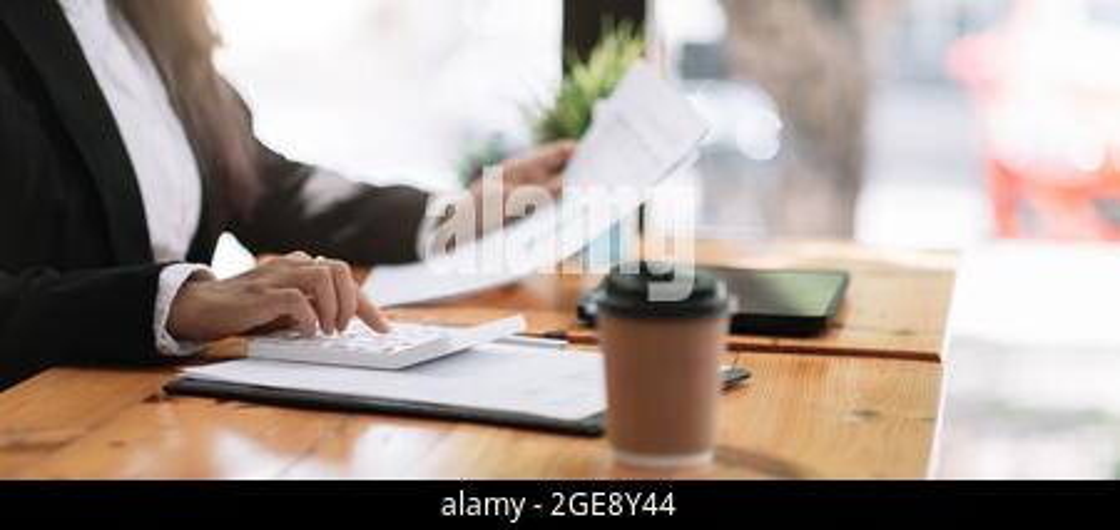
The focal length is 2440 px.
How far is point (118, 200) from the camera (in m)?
1.778
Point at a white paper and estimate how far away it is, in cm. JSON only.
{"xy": [449, 379], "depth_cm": 148.4}
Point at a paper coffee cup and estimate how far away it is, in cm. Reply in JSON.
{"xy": [663, 367], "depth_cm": 128.1}
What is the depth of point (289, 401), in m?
1.444
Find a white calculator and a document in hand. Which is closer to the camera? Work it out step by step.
White calculator: pixel (384, 344), depth ≈ 153.1 cm
Document in hand: pixel (578, 220), depth ≈ 188.6 cm
Comparison: 153.1 < 188.6
Answer: white calculator
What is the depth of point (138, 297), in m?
1.551
